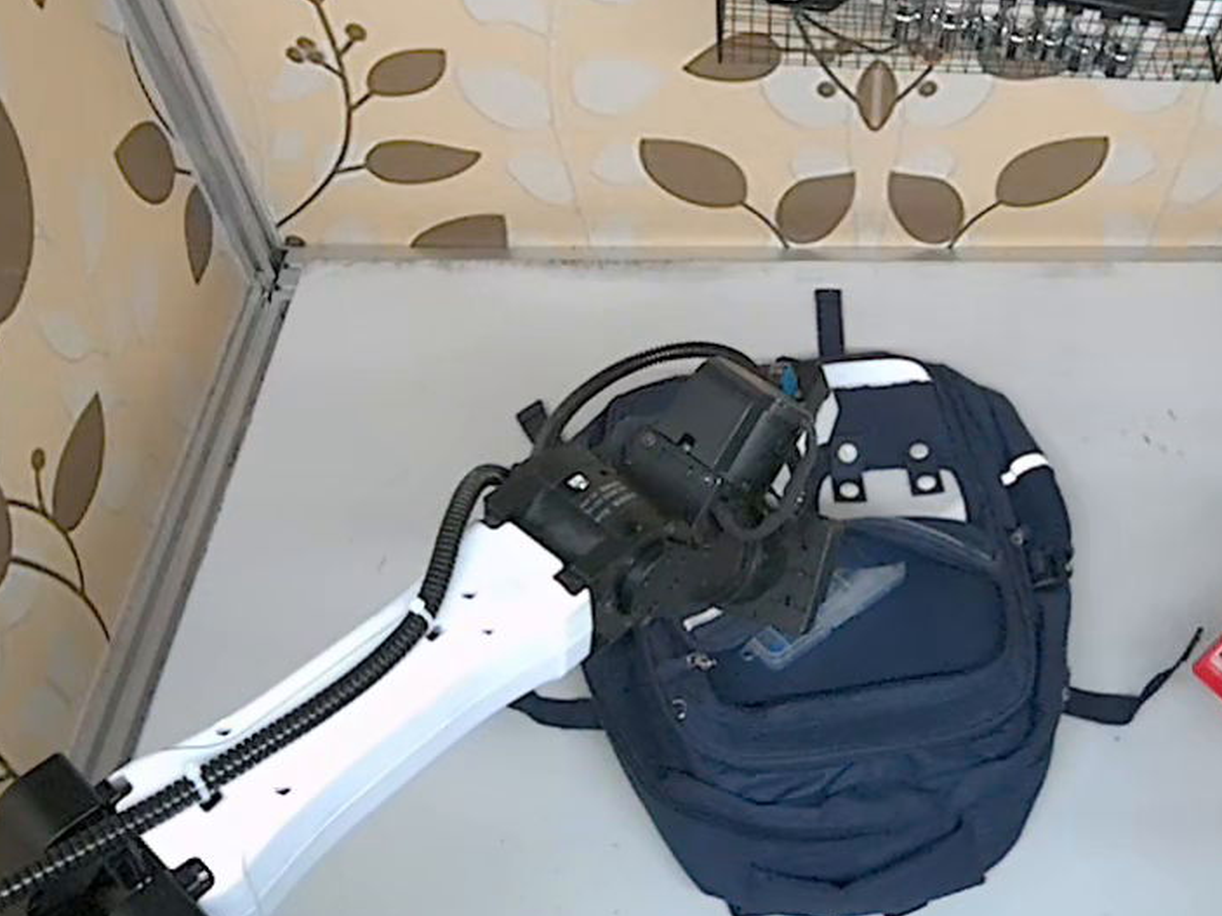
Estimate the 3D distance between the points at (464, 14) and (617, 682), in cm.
56.6
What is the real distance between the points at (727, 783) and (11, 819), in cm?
44.6
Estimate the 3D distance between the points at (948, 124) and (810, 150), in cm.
12.7
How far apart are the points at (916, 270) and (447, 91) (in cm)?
46.0
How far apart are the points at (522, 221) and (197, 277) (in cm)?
29.7
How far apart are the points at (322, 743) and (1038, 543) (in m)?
0.616
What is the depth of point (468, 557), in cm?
52.9
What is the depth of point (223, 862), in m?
0.425
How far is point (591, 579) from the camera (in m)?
0.526
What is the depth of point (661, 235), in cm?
125.1
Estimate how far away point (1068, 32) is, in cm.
88.9
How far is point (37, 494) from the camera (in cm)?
92.9
